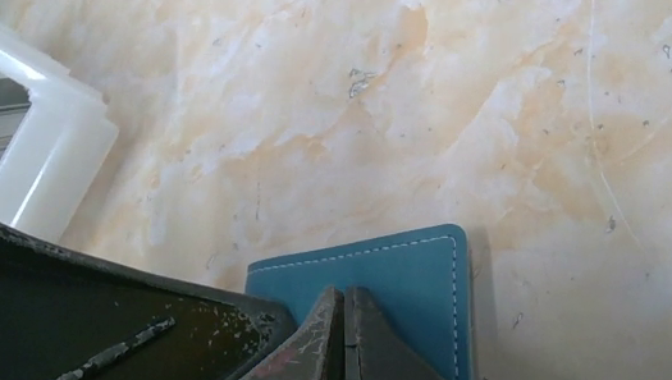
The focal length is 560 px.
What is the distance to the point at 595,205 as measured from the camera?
136mm

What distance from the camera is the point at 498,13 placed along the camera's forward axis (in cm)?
17.5

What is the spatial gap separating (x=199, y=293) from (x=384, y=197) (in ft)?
0.213

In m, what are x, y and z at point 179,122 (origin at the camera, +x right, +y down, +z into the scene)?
(-0.072, -0.031, 0.261)

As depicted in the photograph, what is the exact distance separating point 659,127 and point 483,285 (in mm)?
60

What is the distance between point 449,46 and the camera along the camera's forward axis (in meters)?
0.182

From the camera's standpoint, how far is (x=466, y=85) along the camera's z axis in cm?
17.3

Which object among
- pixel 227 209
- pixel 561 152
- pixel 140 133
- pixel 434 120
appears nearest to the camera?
pixel 561 152

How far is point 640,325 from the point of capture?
12.1 centimetres

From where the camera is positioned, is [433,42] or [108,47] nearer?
[433,42]

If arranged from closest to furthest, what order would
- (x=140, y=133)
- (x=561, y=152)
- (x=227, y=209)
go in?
(x=561, y=152)
(x=227, y=209)
(x=140, y=133)

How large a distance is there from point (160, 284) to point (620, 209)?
0.380 ft

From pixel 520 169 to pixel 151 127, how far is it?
0.186 meters

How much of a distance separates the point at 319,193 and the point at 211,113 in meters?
0.081

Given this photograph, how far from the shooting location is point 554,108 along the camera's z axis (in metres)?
0.152

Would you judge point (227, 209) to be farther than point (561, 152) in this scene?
Yes

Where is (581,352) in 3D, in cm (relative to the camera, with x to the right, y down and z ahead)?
(5.8, 3.9, 12.6)

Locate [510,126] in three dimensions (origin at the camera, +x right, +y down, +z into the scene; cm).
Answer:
(5.0, -1.8, 15.9)

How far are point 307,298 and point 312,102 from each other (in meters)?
0.081

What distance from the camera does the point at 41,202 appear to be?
252mm

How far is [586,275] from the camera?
0.132m

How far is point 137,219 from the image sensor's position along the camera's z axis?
25.5 centimetres

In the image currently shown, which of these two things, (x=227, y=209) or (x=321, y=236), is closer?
(x=321, y=236)
